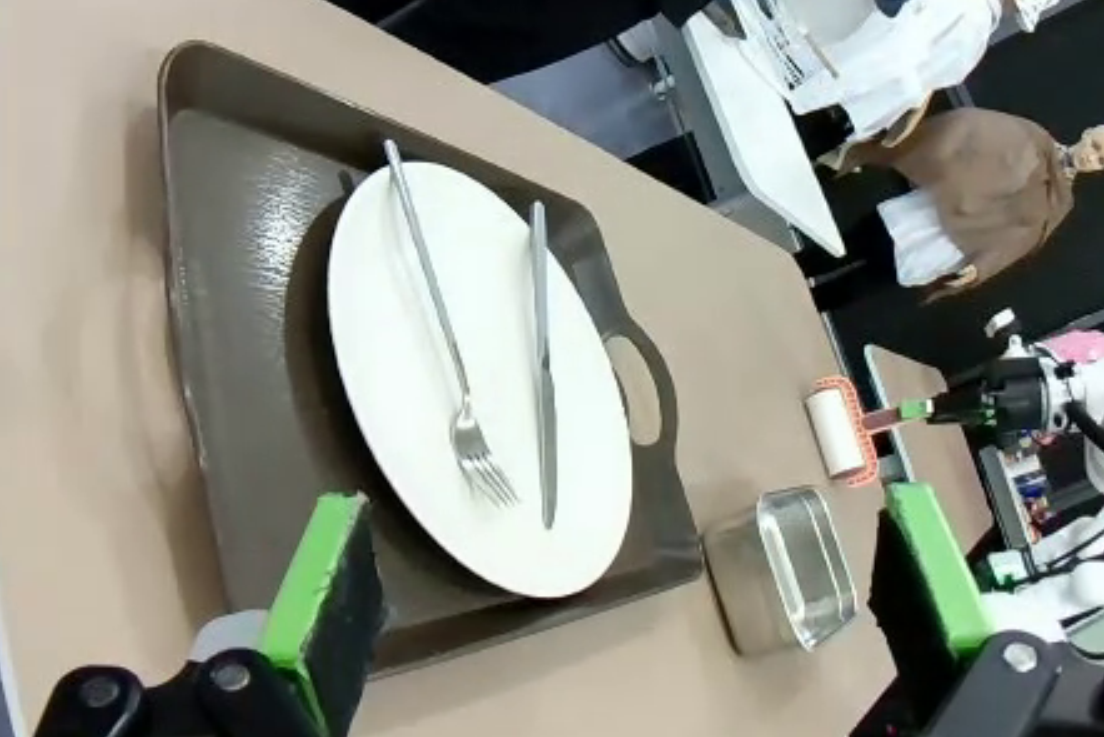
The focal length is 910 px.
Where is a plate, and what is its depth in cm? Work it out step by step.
Position in the image: (480, 375)
Opposite edges: (383, 171), (574, 592)
Size in the image = √((574 - 383)² + (592 - 171)²) = 462 px
Actual size ≈ 24.8 cm
Distance = focal length × actual size / size in the image = 910 × 24.8 / 462 = 48.8 cm
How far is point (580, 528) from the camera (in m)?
0.503
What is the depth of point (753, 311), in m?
1.038
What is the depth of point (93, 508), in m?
0.273
